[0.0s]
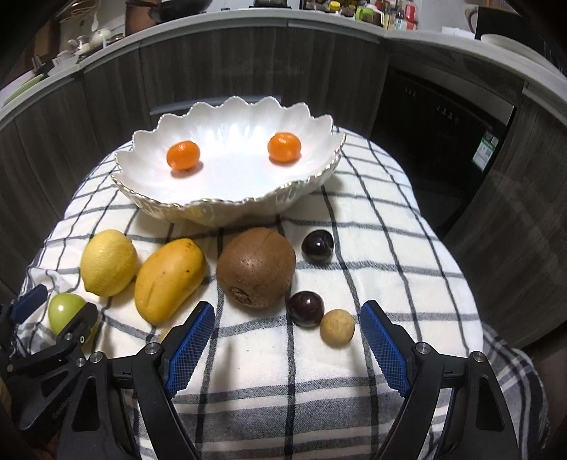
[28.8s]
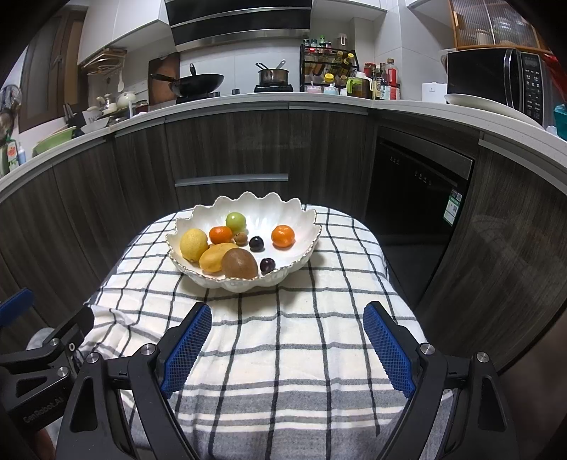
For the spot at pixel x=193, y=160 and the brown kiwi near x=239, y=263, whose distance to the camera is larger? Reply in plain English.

The spot at pixel x=193, y=160 is deeper.

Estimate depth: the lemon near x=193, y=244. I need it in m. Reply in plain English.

Somewhere near 0.361 m.

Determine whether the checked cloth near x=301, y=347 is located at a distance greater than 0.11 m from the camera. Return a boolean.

true

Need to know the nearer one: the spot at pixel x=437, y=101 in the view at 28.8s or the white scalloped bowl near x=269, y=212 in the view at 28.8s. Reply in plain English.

Looks like the white scalloped bowl near x=269, y=212 in the view at 28.8s.

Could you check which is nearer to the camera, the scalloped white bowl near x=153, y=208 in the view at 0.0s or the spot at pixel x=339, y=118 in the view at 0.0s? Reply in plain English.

It looks like the scalloped white bowl near x=153, y=208 in the view at 0.0s is nearer.

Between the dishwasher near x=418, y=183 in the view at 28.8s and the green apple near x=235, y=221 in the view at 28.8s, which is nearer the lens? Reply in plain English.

The green apple is closer.

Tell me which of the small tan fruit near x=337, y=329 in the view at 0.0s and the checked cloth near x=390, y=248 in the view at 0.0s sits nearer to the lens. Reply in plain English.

The small tan fruit, by the look of it.

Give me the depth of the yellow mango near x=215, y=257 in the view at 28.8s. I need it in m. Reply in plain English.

Looks like 0.357 m.

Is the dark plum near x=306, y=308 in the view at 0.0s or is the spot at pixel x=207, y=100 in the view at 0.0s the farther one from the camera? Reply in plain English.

The spot at pixel x=207, y=100 in the view at 0.0s is more distant.

